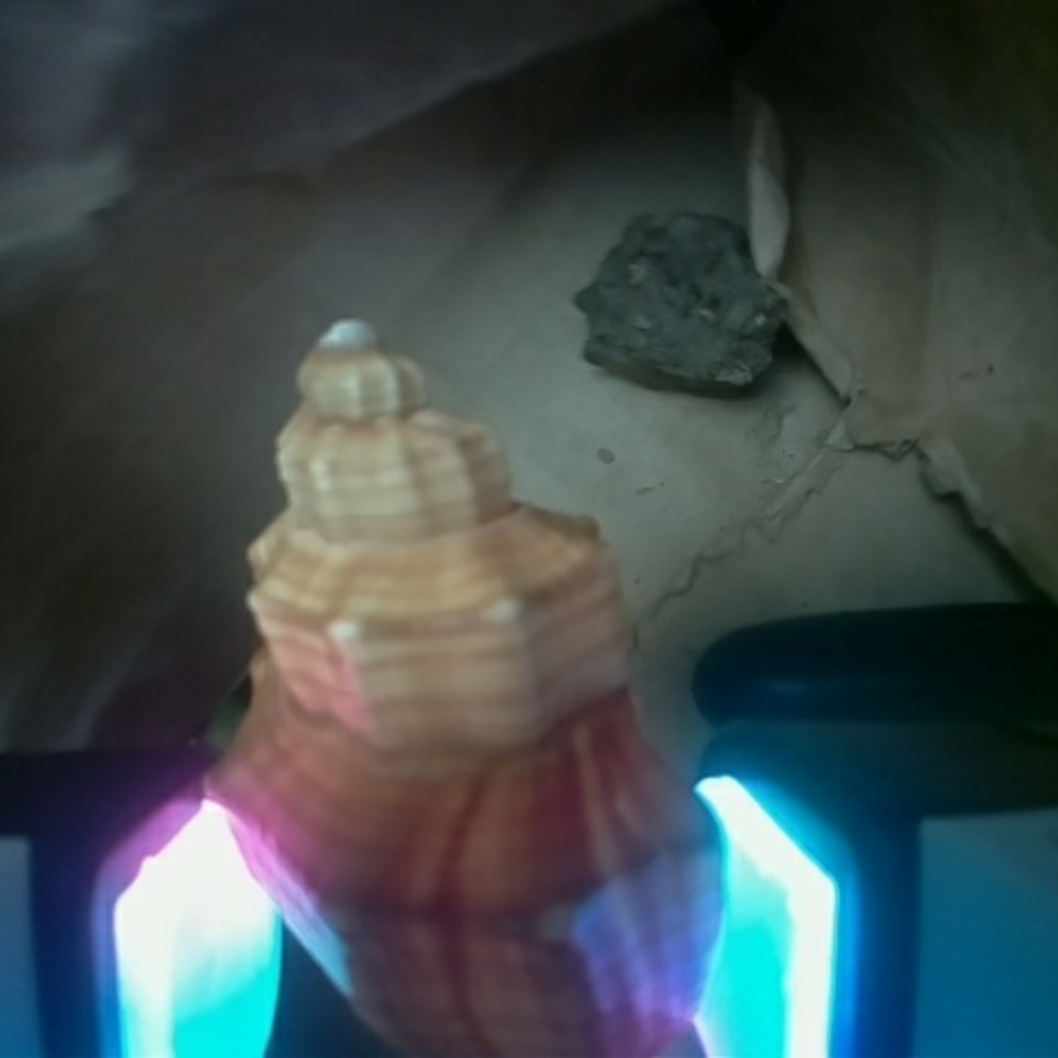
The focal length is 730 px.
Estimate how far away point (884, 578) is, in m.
0.14
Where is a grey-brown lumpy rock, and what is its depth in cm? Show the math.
Pixel: (682, 300)
Endpoints: (581, 289), (782, 314)
Apparent span = √((782 − 581)² + (314 − 289)²) = 203 px
True span ≈ 3.4 cm
Distance = focal length × true span / apparent span = 730 × 3.4 / 203 = 12.2 cm
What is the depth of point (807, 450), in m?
0.14
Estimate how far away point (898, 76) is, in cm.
13.0
